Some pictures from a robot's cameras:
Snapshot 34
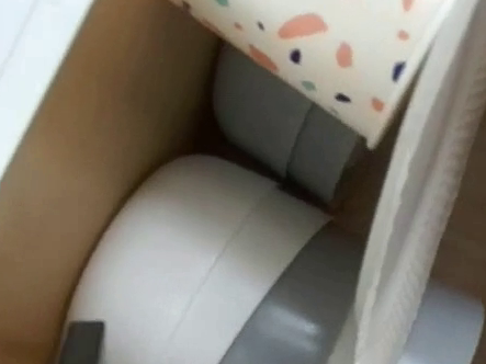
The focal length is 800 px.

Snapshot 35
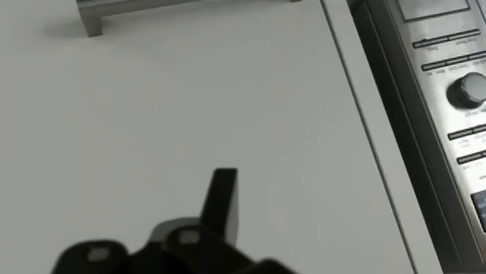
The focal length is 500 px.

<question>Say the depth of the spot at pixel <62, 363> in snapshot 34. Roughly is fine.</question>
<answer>13 cm</answer>
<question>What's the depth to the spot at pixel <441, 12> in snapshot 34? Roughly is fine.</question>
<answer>29 cm</answer>
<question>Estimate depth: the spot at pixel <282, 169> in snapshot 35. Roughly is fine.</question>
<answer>39 cm</answer>
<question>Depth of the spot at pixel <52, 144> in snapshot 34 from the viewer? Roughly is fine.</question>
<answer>33 cm</answer>
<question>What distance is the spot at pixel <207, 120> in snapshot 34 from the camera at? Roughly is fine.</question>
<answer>53 cm</answer>
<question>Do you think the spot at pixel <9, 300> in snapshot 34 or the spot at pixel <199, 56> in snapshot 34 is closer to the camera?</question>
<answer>the spot at pixel <9, 300> in snapshot 34</answer>
